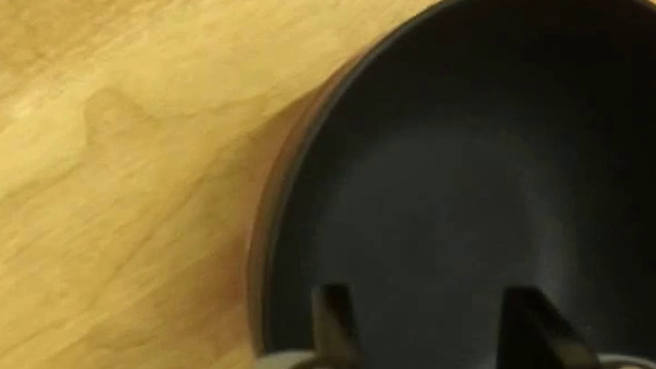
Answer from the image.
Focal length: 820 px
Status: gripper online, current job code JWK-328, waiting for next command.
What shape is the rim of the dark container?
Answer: The rim is round.
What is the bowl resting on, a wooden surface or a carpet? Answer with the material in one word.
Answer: Wood
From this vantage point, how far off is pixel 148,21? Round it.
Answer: About 11 inches.
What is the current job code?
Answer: The current job code is JWK-328.
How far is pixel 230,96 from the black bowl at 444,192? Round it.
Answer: About 3 inches.
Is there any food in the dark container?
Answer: No, it's empty.
